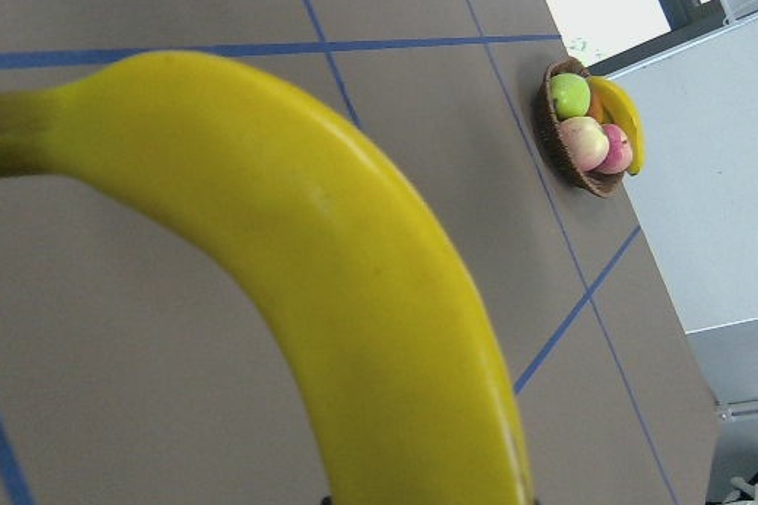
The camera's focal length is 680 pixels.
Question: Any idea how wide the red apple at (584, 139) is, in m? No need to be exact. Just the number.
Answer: 0.06

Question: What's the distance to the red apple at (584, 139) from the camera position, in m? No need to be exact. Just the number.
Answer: 1.00

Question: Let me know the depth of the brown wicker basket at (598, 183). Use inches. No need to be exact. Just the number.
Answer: 43

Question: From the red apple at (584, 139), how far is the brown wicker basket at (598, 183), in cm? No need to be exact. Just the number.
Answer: 13

